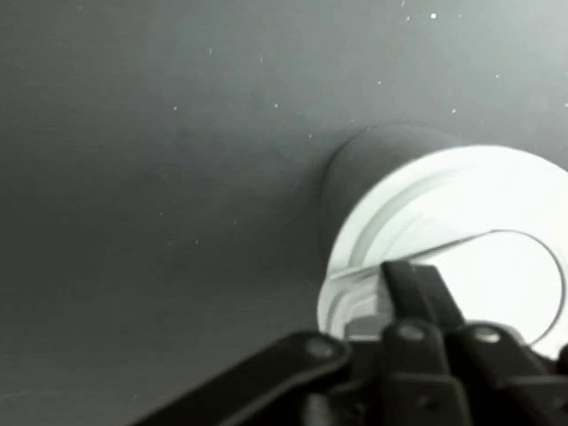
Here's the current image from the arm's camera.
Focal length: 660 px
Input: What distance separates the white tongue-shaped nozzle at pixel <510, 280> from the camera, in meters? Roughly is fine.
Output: 0.19
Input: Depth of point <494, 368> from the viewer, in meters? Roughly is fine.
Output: 0.11
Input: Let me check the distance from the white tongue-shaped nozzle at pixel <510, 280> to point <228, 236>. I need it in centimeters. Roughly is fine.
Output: 27
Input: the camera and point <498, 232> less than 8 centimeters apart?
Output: no
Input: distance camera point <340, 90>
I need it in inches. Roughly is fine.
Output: 16
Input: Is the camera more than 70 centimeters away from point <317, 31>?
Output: no
